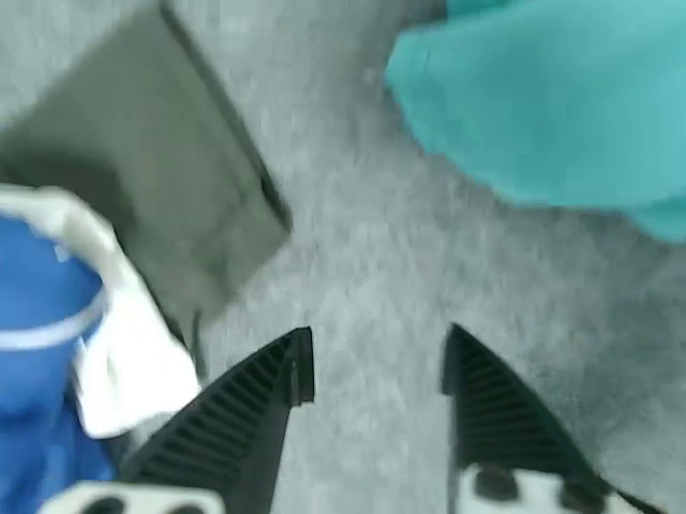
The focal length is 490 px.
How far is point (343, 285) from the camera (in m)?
0.210
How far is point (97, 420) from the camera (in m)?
0.219
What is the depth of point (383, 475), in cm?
24.0
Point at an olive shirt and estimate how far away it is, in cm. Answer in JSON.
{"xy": [140, 205], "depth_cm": 19.8}
